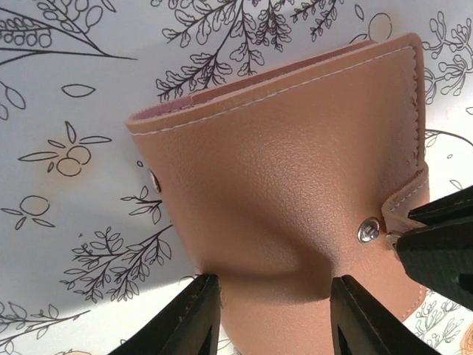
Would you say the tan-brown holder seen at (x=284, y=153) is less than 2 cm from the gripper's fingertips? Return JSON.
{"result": false}
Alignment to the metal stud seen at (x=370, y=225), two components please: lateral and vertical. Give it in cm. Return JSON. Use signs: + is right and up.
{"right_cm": 2.9, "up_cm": 1.6}
